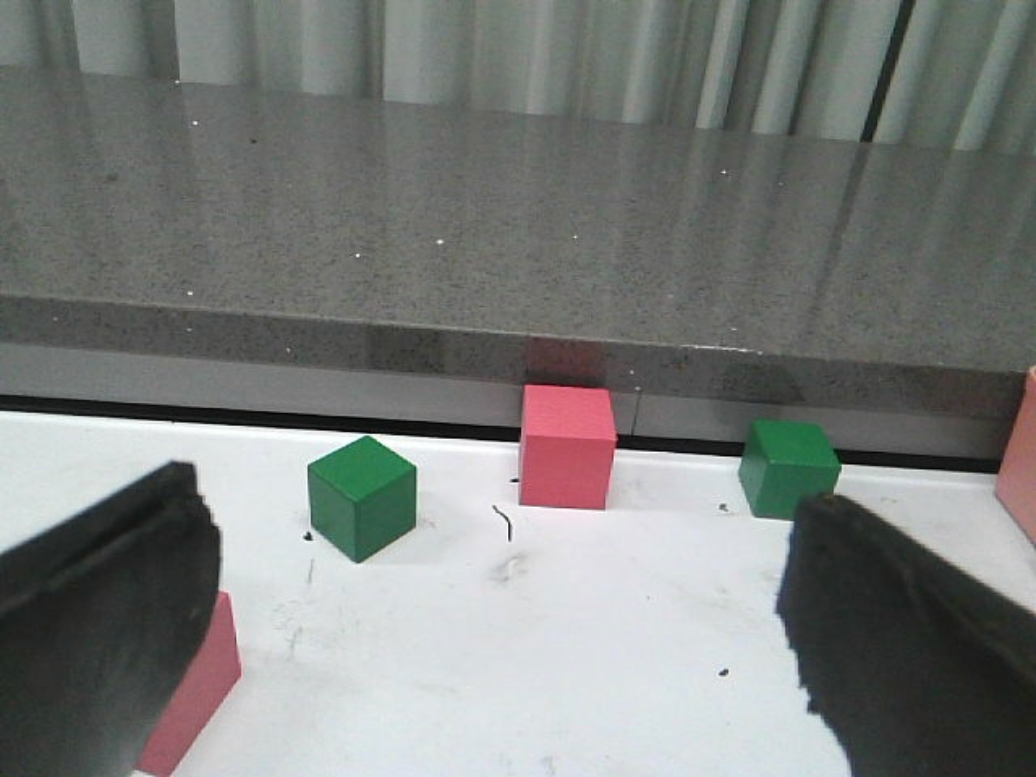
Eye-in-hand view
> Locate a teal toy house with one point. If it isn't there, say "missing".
missing
> Point to a green cube. If it isn't there, say "missing".
<787, 468>
